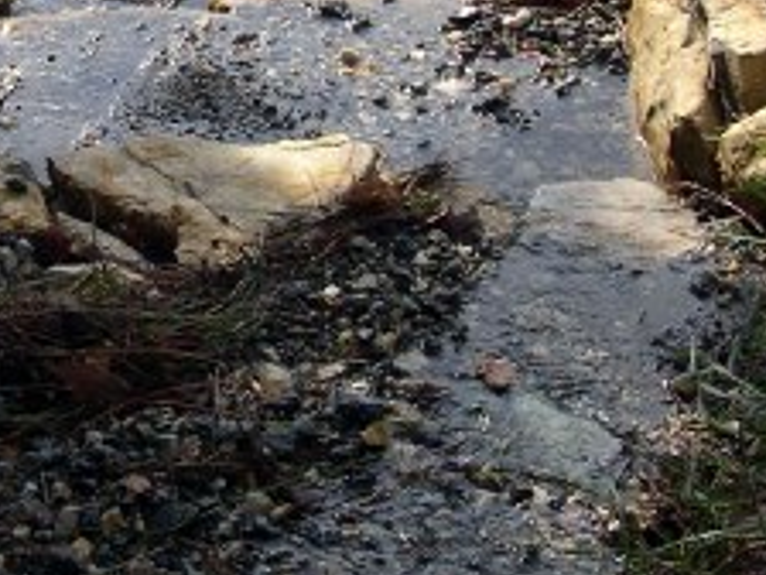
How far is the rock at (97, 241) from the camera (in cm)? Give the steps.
Endpoints: (56, 220), (149, 272)
Physical size ≈ 22.4 cm
Size in pixels = √((149 − 56)² + (272 − 220)²) = 107 px
Focal length ≈ 2460 px
Depth = focal length × physical size / size in pixels = 2460 × 22.4 / 107 = 515.0 cm
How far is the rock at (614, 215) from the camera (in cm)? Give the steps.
Endpoints: (524, 221), (703, 229)
Physical size ≈ 38.8 cm
Size in pixels = √((703 − 524)² + (229 − 221)²) = 179 px
Depth = focal length × physical size / size in pixels = 2460 × 38.8 / 179 = 533.2 cm
